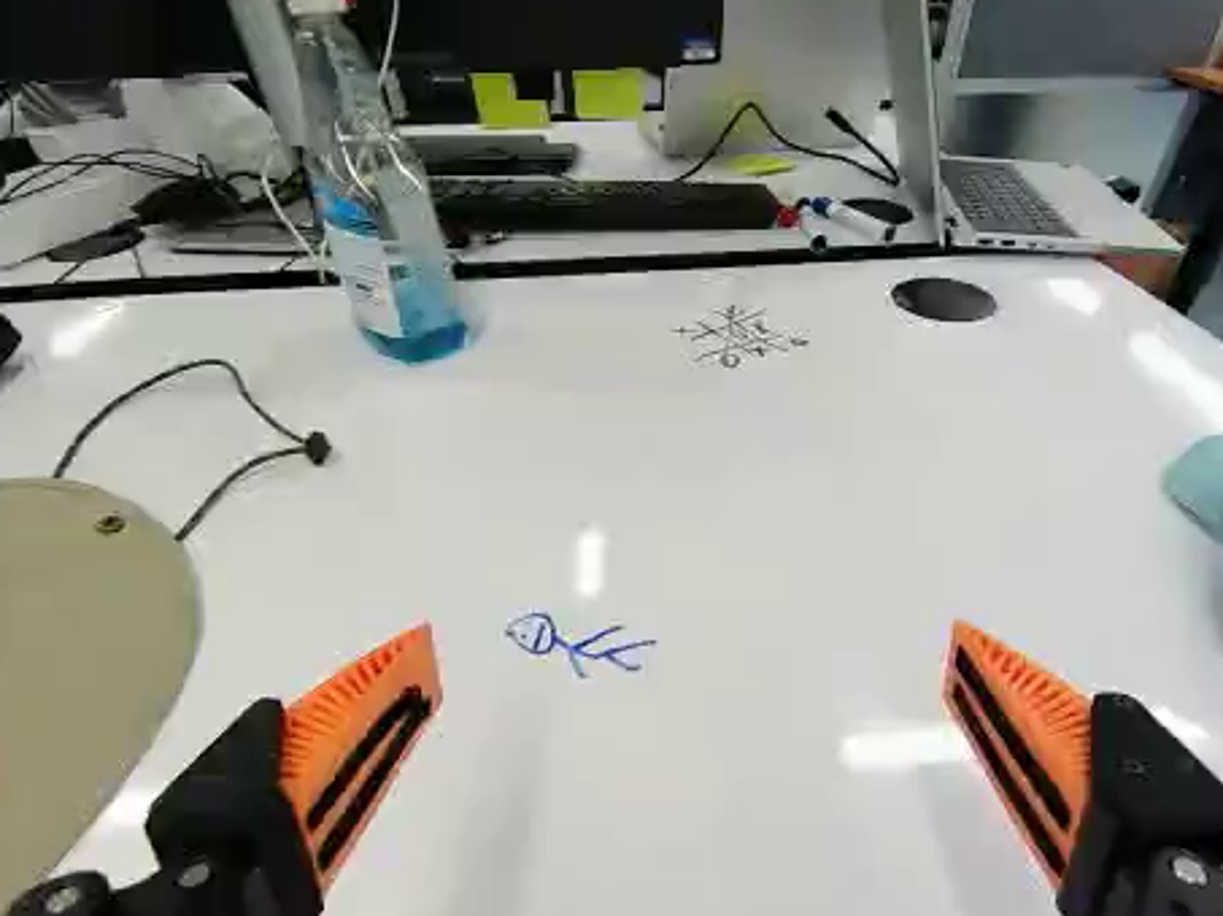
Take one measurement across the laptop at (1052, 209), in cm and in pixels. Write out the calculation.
True span ≈ 21.6 cm
Endpoints: (940, 201), (1147, 216)
Span in pixels = √((1147 − 940)² + (216 − 201)²) = 208 px
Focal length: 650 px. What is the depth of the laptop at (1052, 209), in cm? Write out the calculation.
Distance from the camera = focal length × true span ÷ span in pixels = 650 × 21.6 ÷ 208 = 67.5 cm
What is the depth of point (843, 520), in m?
0.34
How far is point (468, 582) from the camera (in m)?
0.29
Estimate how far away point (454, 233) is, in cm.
64.3
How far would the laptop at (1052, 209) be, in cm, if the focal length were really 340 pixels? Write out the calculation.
Distance from the camera = focal length × true span ÷ span in pixels = 340 × 21.6 ÷ 208 = 35.3 cm
